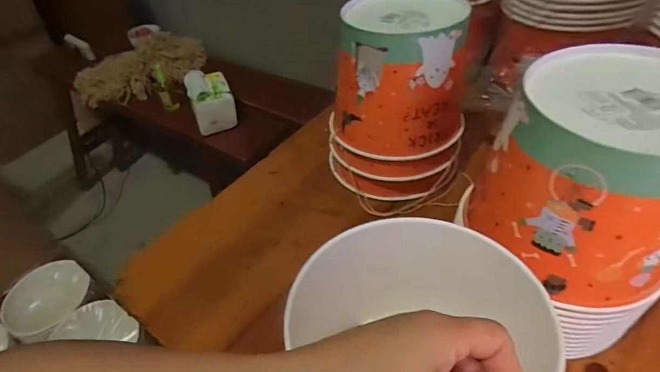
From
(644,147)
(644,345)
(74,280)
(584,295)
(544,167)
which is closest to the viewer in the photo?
(644,147)

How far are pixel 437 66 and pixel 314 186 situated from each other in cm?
21.0

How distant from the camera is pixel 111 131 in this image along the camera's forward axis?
4.849 ft

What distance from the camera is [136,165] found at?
165.5cm

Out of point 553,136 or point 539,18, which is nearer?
point 553,136

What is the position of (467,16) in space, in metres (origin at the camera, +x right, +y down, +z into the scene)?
(0.134, -0.167, 0.434)

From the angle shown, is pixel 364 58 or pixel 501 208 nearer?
pixel 501 208

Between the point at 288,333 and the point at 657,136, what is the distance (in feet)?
0.834

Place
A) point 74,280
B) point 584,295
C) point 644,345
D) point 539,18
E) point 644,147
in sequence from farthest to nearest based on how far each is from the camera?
point 74,280, point 539,18, point 644,345, point 584,295, point 644,147

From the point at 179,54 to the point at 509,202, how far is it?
1.105m

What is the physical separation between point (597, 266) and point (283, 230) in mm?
309

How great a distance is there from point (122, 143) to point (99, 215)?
0.325 m

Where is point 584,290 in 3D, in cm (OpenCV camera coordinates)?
(18.3, 7.7, 31.6)

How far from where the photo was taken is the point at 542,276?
31.9 centimetres

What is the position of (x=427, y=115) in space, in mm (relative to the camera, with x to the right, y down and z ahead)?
(101, -74, 452)

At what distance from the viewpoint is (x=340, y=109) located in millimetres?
486

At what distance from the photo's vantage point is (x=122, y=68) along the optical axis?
1.126 m

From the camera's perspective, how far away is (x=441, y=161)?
50.5cm

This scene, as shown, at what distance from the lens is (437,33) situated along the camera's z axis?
15.96 inches

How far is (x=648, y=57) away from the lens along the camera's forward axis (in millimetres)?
319

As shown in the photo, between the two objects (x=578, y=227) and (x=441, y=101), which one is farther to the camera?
(x=441, y=101)

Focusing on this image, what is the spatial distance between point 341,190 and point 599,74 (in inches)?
11.54

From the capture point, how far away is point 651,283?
12.46 inches
